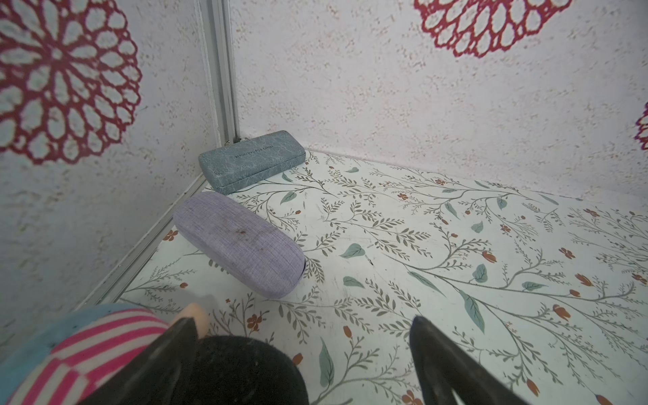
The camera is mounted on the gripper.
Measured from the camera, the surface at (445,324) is 21.9 cm away.
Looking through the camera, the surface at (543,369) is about 19.7 cm away.
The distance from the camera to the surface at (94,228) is 25.3 cm.
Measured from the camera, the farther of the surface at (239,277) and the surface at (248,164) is the surface at (248,164).
